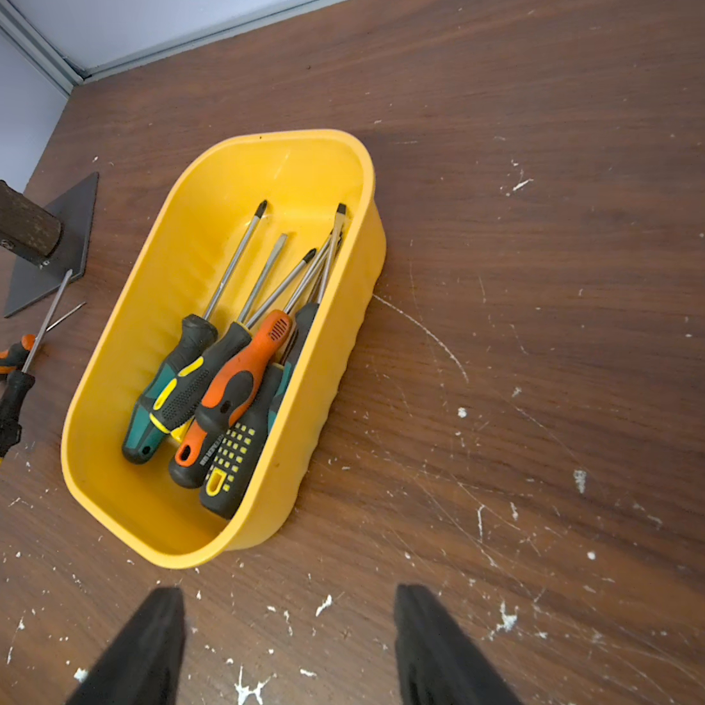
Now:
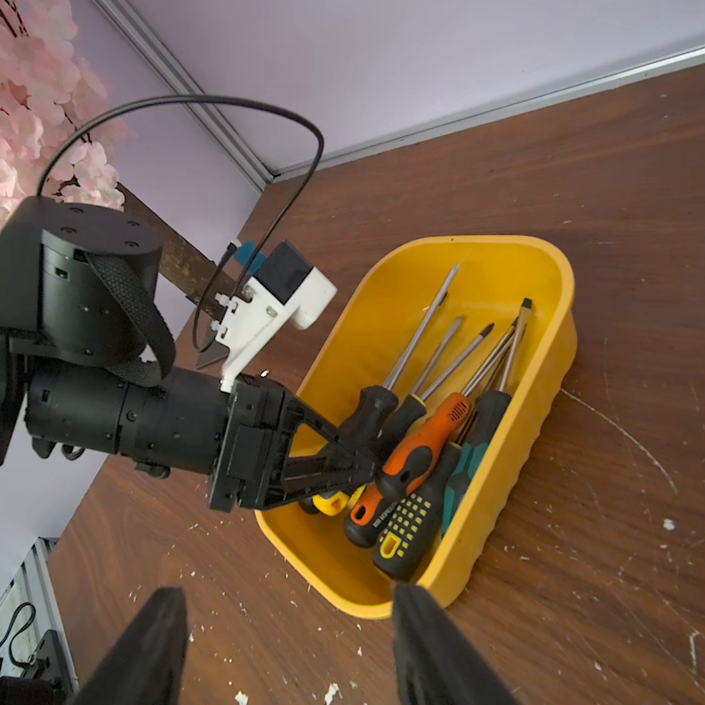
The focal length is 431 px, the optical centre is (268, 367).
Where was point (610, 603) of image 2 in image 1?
[416, 495]
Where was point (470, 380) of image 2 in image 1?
[293, 296]
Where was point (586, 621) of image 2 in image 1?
[398, 516]
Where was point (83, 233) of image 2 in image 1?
moved
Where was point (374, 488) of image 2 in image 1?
[195, 424]
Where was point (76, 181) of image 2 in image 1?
out of view
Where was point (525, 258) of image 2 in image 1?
[332, 156]
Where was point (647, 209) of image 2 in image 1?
[443, 107]
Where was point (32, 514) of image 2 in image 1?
out of view
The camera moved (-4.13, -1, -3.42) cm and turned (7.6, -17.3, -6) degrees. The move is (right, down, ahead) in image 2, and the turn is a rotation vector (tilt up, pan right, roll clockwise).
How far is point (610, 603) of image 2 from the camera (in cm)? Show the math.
Same point in image 1: (416, 495)
Lens distortion: small, but non-square pixels can throw off triangulation
Estimated depth ≈ 22.0 cm
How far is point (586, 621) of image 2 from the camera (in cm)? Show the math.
Same point in image 1: (398, 516)
Lens distortion: small, but non-square pixels can throw off triangulation
Estimated depth ≈ 22.3 cm
